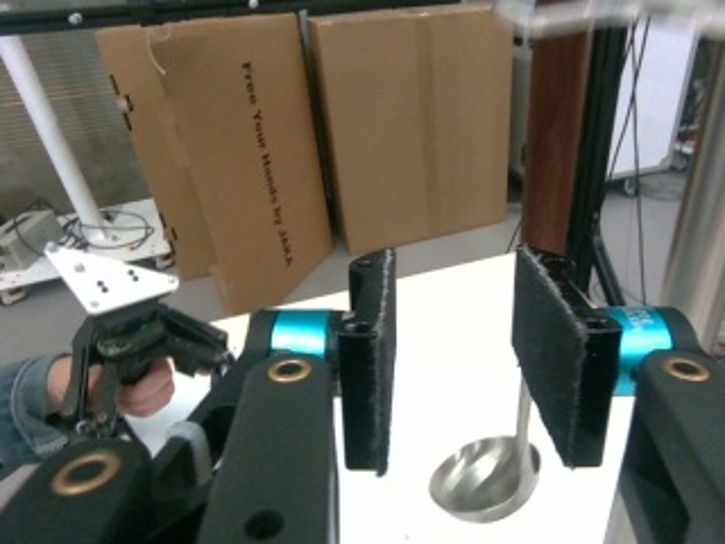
The depth of point (504, 368) minus the depth of point (116, 395) comes out to 17 centimetres.
The camera is separated from point (431, 370) by 56 centimetres.
Of the pair point (96, 377) and point (329, 173), the one farther out is point (329, 173).
